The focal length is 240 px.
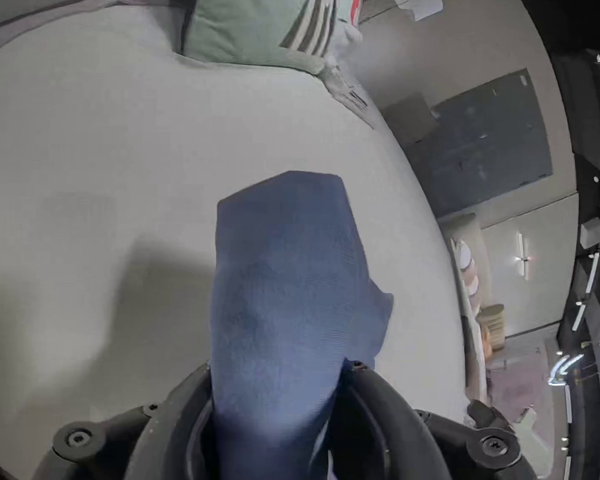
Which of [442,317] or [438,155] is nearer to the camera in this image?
[442,317]

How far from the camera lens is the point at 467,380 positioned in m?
1.519

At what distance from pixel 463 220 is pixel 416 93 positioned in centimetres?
197.1

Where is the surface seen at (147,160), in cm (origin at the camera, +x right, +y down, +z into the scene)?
(-10.1, -5.5, 13.5)

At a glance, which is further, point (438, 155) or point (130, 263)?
point (438, 155)

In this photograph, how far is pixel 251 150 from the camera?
0.710 ft

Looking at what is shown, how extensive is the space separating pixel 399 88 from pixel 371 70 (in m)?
0.363

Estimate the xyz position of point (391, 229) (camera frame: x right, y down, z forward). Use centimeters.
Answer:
(18.7, -2.3, 47.3)

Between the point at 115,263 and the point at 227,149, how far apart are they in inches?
5.17

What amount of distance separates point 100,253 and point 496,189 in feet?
11.963

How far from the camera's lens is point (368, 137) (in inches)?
24.30

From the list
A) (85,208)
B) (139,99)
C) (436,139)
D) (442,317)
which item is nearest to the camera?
(85,208)

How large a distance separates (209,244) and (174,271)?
0.105 ft

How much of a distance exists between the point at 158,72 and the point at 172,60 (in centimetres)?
2.8

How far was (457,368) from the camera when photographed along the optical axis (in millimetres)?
784

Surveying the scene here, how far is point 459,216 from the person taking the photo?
2.879 meters

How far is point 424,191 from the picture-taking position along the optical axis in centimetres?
288.5

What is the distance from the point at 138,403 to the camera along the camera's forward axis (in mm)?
87

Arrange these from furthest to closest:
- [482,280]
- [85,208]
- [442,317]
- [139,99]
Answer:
1. [482,280]
2. [442,317]
3. [139,99]
4. [85,208]

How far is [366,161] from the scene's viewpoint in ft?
1.654

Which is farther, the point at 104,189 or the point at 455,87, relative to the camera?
the point at 455,87

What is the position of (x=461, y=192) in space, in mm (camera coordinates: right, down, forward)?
(2128, -642, 2694)

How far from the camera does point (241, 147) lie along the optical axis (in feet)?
0.675
